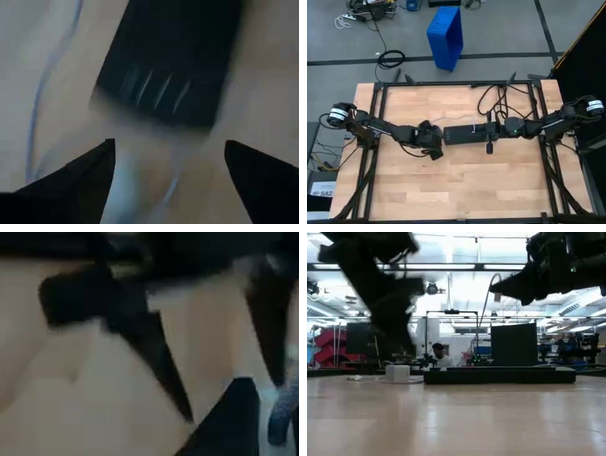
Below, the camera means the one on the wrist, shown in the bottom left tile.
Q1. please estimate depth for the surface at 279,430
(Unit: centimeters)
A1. 8.5 cm.

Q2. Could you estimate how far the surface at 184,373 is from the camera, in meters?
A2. 0.402 m.

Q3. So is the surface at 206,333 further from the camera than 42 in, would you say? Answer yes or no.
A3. No.

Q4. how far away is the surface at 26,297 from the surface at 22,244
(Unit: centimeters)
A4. 11.2 cm.

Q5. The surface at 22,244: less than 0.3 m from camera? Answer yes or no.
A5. No.

